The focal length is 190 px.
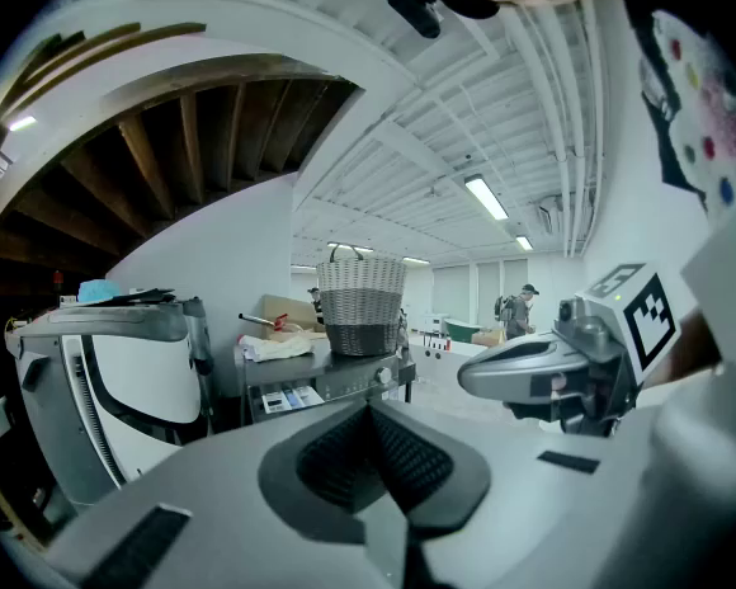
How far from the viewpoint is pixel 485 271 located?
5016mm

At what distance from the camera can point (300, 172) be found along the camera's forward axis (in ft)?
6.028

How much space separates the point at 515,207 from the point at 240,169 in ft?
12.023

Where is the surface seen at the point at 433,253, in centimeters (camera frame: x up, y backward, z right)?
(115.2, -511.2, 180.9)

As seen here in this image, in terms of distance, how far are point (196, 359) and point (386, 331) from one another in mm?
1233

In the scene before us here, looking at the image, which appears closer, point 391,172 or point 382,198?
point 391,172

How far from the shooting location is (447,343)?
8.831 feet

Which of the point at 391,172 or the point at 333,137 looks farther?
the point at 391,172

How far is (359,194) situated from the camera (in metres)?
2.696

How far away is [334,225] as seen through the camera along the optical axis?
12.185ft

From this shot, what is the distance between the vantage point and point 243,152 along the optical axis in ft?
3.869

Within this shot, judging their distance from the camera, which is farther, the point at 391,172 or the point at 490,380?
the point at 391,172

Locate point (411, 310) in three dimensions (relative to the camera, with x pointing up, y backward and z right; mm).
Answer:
(-489, -5826, 1359)

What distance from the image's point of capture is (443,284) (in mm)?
5558

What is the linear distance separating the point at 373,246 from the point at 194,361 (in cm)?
450.9

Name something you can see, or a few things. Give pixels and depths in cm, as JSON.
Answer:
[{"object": "drawer", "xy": [287, 396], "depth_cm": 51.1}]

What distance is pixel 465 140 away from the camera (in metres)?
1.447

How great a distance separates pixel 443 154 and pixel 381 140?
0.795m
